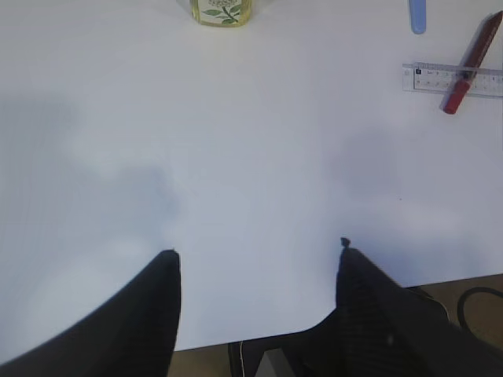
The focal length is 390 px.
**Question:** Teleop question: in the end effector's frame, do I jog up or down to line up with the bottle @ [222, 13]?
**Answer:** In the end effector's frame, pointing straight at the bottle @ [222, 13] requires the gripper to move up.

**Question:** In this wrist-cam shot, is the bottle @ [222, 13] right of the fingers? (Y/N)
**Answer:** N

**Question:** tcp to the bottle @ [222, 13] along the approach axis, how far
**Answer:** Ignoring sideways offset, the bottle @ [222, 13] is ahead of the fingertips along the approach axis by 29.9 cm.

